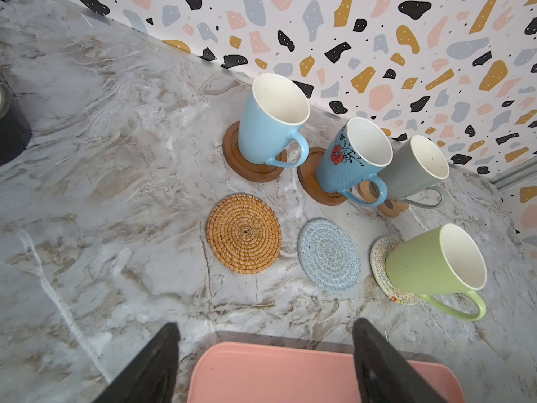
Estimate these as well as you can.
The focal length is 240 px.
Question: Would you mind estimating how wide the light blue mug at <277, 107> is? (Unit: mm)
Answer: 82 millimetres

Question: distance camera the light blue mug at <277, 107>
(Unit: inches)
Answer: 14.0 inches

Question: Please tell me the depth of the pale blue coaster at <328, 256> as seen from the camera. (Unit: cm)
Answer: 36.6 centimetres

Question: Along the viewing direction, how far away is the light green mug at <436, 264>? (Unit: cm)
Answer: 31.5 centimetres

